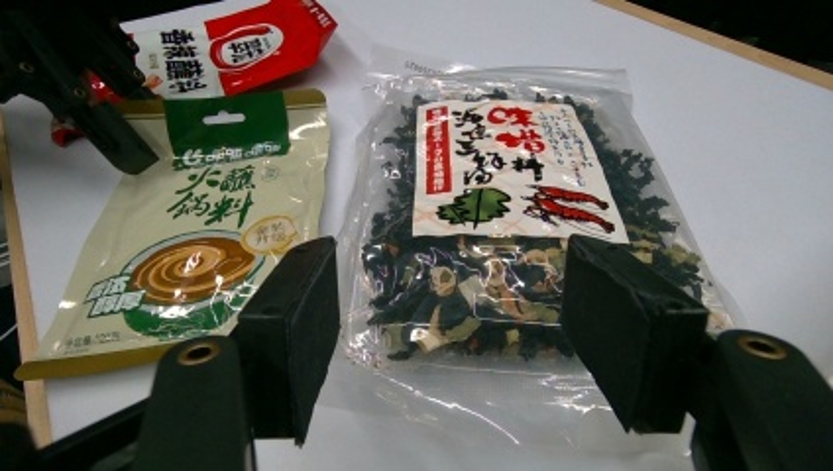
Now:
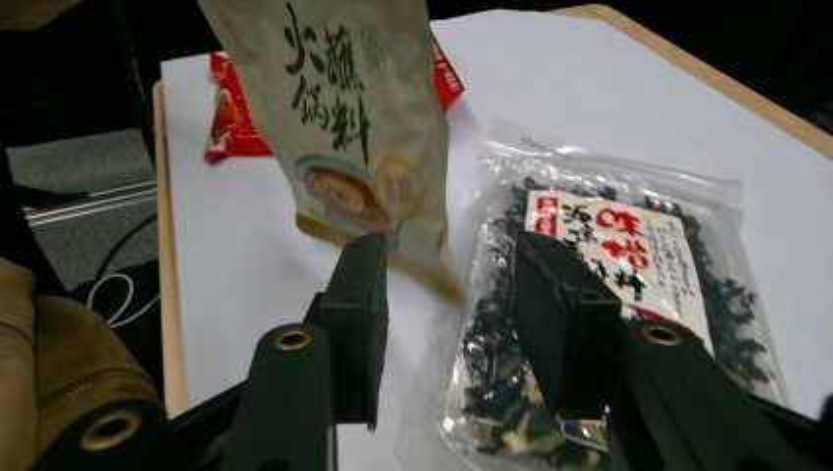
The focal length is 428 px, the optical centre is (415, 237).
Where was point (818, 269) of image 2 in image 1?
[705, 132]
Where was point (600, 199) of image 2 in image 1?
[489, 100]
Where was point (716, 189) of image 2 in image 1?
[603, 79]
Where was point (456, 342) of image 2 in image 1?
[355, 259]
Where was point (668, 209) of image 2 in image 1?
[559, 99]
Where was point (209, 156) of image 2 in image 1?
[56, 137]
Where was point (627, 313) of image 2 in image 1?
[529, 192]
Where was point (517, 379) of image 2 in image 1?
[421, 276]
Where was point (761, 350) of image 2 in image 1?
[664, 204]
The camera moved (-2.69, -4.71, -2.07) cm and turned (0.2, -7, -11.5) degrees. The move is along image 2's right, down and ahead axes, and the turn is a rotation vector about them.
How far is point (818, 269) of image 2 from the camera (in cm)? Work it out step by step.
In image 1: (705, 132)
Lens distortion: small
Corrected for the turn = (705, 132) rotated by (-0.2, 7, 11.5) degrees = (805, 195)
Shift in y = 195 - 269 = -74 px
Pixels from centre = 195 - 237 = -42 px
Depth = (focal length × move down - pixels from centre × move ahead) / shift = (428 × (-4.71) - (-42) × (-2.07)) / (-74) = (-2015.88 - 86.94) / (-74) = -2102.82 / (-74) = 28.4 cm
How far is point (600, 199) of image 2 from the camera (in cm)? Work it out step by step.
In image 1: (489, 100)
Lens distortion: small
Corrected for the turn = (489, 100) rotated by (-0.2, 7, 11.5) degrees = (571, 121)
Shift in y = 121 - 199 = -78 px
Pixels from centre = 121 - 237 = -116 px
Depth = (focal length × move down - pixels from centre × move ahead) / shift = (428 × (-4.71) - (-116) × (-2.07)) / (-78) = (-2015.88 - 240.12) / (-78) = -2256 / (-78) = 28.9 cm
